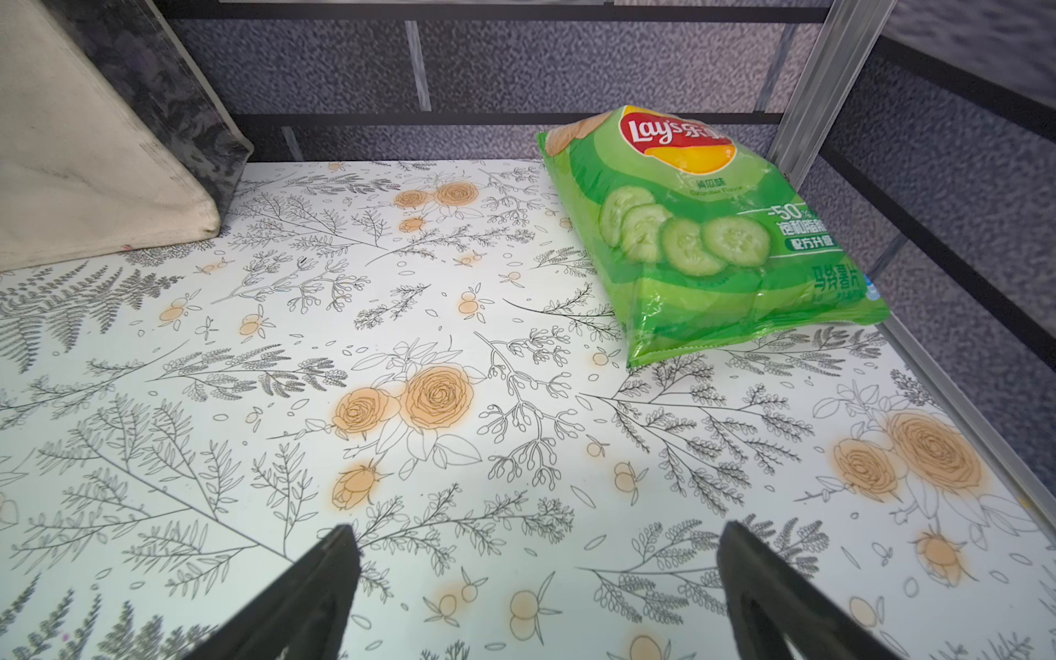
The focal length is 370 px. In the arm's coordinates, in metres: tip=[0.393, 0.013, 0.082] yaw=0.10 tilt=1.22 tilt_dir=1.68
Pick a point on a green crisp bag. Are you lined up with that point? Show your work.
Green crisp bag: at (720, 264)
Where the gripper would land if lowered straight down: (535, 601)
Gap right in the image: about 0.098 m
Gap up in the image: about 0.134 m
Image right, in the arm's axes = (cos(yaw), sin(yaw)) = (cos(0.10), sin(0.10)) = (0.995, 0.100)
Image up, in the arm's axes = (-sin(yaw), cos(yaw)) = (-0.100, 0.995)
Move = gap right * image right + gap up * image up = 0.098 * (0.995, 0.100) + 0.134 * (-0.100, 0.995) = (0.084, 0.143) m
Goal = tip + move = (0.393, 0.013) + (0.084, 0.143) = (0.477, 0.156) m
Distance to move = sqrt(0.084^2 + 0.143^2) = 0.166 m
Lined up (within 0.02 m)? 0.166 >= 0.02, so no
